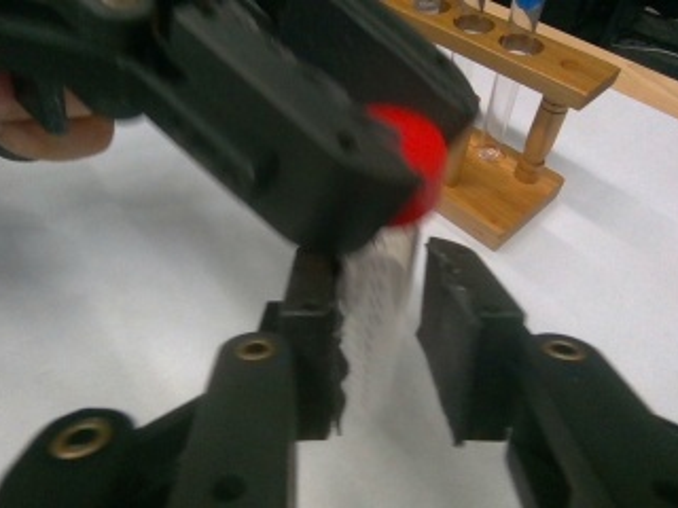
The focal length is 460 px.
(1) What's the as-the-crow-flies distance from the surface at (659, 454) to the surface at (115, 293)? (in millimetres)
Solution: 241
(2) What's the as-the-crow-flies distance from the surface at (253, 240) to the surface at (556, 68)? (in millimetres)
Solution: 178
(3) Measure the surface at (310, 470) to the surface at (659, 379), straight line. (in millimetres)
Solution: 165
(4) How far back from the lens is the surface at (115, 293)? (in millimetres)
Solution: 237
